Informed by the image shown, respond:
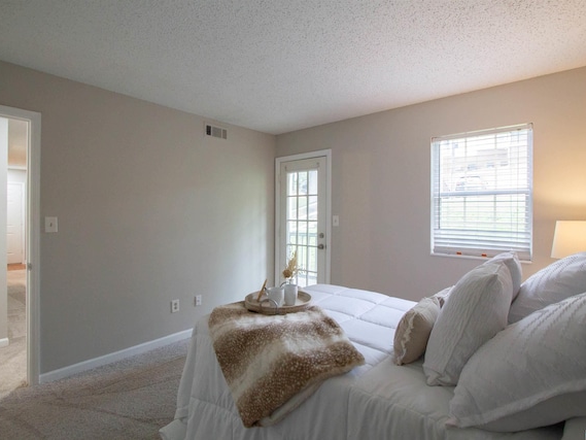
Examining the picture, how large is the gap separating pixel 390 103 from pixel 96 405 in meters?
3.55

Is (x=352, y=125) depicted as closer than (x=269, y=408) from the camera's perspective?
No

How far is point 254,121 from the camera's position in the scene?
3.76 meters

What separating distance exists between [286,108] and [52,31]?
6.66ft

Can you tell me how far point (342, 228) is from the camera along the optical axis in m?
3.75

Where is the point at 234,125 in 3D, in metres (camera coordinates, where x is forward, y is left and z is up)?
(3.87, 0.73, 1.17)

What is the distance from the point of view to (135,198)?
2966mm

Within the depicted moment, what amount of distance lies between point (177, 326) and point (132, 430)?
1.46 m

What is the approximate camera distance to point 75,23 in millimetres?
1838

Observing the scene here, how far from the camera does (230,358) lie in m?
1.44

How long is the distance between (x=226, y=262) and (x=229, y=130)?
5.28 ft

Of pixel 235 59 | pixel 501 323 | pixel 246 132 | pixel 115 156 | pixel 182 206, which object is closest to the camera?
pixel 501 323

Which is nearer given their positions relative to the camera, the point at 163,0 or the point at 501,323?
the point at 501,323

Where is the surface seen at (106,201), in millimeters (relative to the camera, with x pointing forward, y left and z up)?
(2778, 1682, 167)

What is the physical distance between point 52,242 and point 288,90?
93.3 inches

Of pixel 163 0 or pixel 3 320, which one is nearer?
pixel 163 0

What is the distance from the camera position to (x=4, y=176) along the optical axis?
3.17 metres

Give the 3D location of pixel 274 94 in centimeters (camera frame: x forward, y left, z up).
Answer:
(295, 18, 118)

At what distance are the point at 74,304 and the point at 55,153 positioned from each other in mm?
1261

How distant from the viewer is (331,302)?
7.17 feet

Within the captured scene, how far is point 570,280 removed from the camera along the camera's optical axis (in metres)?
1.27

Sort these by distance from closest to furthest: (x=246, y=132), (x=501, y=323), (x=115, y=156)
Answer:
1. (x=501, y=323)
2. (x=115, y=156)
3. (x=246, y=132)

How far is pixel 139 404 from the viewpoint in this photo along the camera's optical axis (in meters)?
2.14
